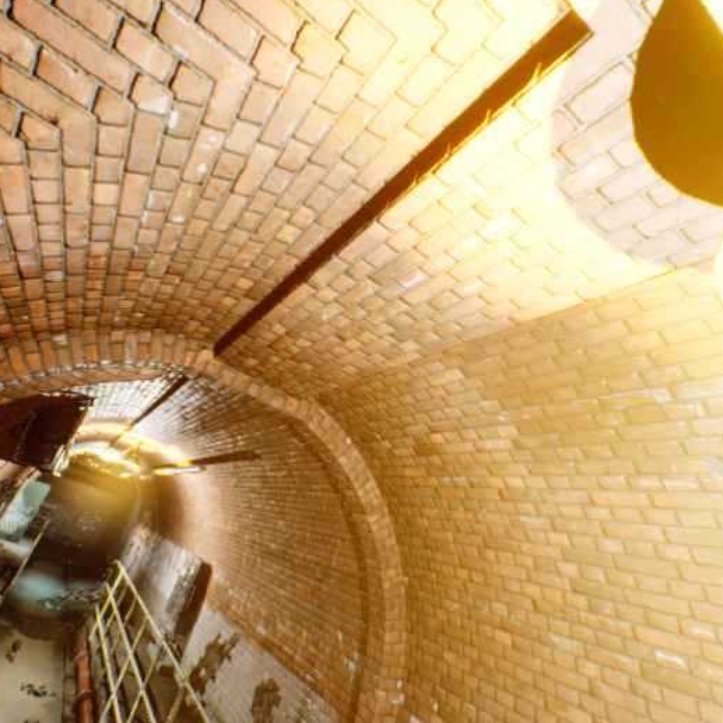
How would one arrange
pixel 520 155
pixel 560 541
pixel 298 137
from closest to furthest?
pixel 520 155, pixel 298 137, pixel 560 541

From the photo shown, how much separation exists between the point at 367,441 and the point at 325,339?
1.54 meters

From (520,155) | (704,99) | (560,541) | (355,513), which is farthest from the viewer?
(355,513)

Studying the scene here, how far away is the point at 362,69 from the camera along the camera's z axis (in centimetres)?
124

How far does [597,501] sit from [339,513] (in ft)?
9.99

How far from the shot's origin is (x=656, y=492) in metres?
2.25

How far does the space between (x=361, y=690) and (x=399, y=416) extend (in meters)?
2.56

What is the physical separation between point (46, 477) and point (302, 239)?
25527 millimetres

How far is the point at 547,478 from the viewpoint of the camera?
271 cm

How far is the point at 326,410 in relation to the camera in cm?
403

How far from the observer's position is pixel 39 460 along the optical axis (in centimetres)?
596

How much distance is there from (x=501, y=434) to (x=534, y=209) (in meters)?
1.66

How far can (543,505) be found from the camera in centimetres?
280

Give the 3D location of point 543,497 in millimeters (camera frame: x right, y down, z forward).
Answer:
(1102, 829, 2777)

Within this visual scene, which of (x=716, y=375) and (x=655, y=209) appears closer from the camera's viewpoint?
(x=655, y=209)

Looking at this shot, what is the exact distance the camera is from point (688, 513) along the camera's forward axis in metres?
2.17

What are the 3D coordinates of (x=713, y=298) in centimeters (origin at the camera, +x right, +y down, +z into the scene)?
(125, -22, 165)

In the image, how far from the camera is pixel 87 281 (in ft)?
7.60

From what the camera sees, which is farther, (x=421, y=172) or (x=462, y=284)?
(x=462, y=284)

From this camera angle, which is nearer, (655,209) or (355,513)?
(655,209)

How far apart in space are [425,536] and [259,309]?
2.38m

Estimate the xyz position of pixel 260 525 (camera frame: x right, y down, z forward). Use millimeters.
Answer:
(-1631, 2633, 7100)

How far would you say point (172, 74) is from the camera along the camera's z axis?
1220mm
